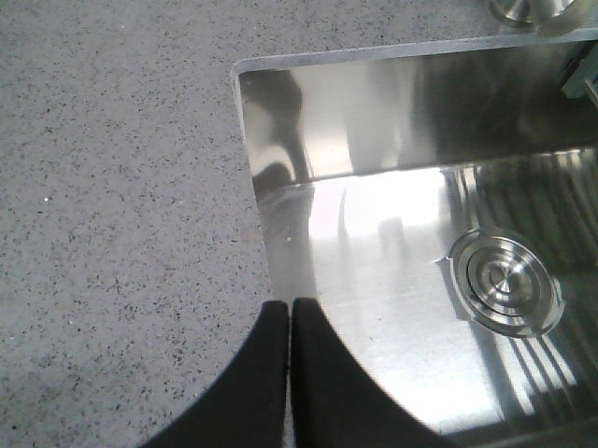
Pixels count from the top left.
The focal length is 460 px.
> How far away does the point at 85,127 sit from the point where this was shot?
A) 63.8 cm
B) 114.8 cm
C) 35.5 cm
C) 35.5 cm
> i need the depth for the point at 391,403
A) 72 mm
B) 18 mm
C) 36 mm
A) 72 mm
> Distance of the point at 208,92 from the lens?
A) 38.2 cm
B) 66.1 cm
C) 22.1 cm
A) 38.2 cm
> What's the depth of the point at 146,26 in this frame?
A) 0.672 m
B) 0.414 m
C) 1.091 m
B) 0.414 m
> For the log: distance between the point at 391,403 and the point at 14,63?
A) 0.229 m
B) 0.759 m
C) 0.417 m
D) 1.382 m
C) 0.417 m
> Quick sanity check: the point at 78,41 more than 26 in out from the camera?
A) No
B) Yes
A) No
